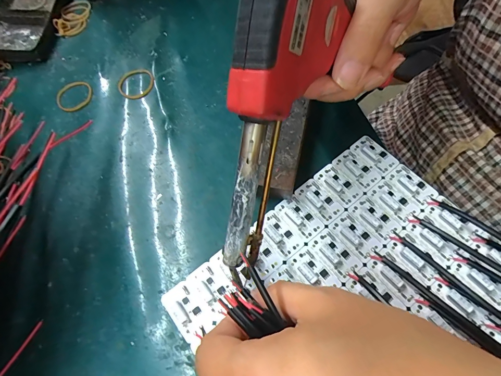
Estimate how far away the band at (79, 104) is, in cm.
28.2
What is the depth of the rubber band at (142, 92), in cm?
28.1
